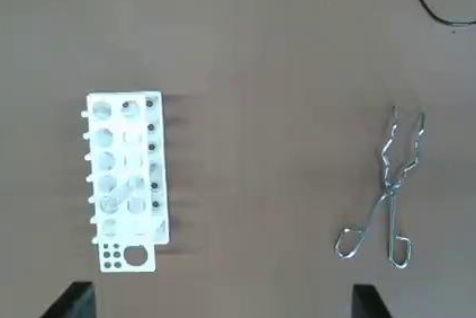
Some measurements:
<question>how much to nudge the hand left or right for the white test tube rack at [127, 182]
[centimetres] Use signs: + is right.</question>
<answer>-14.7</answer>
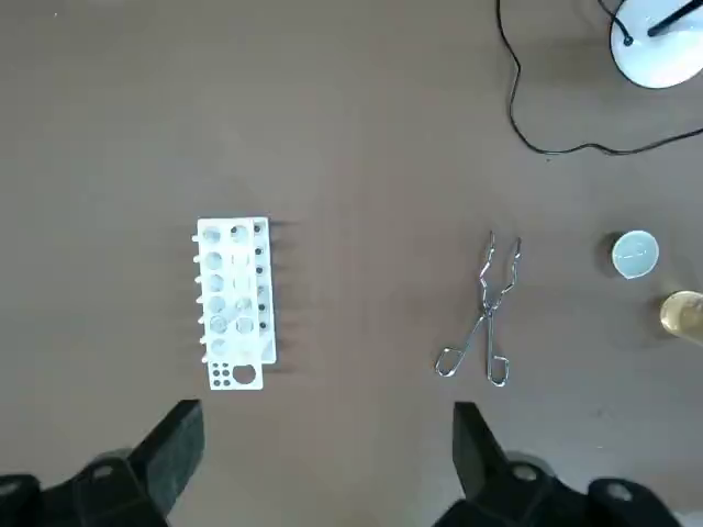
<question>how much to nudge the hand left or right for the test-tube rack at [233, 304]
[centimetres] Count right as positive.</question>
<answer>-15.1</answer>
